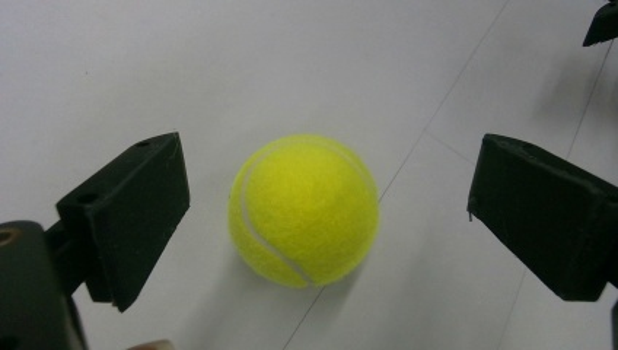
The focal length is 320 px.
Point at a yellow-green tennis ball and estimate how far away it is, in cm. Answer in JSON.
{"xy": [303, 207], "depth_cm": 11.1}
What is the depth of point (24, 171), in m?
0.16
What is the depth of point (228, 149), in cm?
18.4
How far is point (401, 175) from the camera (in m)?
0.20
